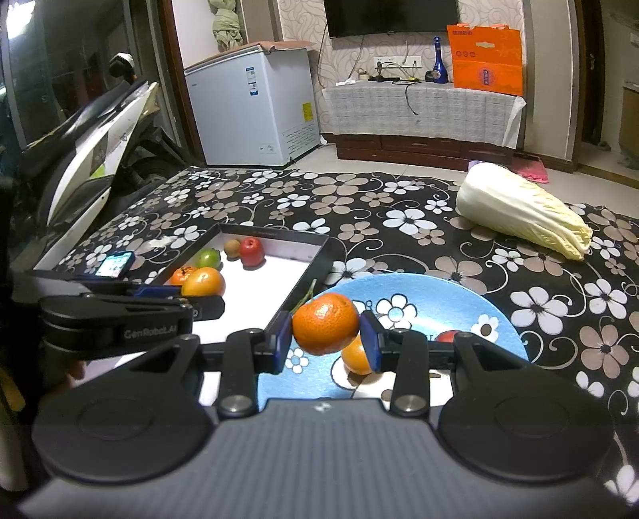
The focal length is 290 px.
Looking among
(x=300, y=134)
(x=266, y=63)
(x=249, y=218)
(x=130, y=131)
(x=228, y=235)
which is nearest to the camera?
(x=228, y=235)

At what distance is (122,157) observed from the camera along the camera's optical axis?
101.1 cm

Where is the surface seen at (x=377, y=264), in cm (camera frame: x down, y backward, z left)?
(2.2, -34.5, -6.2)

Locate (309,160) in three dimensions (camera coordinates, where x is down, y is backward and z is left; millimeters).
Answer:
(-610, -2069, 108)

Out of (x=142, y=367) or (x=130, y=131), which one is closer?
(x=142, y=367)

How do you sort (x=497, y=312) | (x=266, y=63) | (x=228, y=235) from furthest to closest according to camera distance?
1. (x=266, y=63)
2. (x=228, y=235)
3. (x=497, y=312)

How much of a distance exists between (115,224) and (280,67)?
160.3 centimetres

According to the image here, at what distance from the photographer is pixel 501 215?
0.330 meters

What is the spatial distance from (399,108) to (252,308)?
1.628 meters

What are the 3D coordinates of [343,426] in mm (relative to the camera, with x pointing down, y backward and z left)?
(34, -49, -4)

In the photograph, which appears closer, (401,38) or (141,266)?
(141,266)

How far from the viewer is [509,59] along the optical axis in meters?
1.087

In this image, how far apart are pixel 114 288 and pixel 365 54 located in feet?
7.319

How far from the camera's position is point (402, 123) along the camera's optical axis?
1.632 meters

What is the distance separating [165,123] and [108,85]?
68.7 centimetres

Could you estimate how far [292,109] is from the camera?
192.6 centimetres

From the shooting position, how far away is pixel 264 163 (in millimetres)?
2021

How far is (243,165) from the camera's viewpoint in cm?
212.5

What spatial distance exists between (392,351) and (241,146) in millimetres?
2164

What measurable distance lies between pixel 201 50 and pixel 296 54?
2.897 feet

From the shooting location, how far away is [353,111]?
173.2 cm

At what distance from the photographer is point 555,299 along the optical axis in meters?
0.250

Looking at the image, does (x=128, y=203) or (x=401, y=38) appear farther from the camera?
(x=401, y=38)
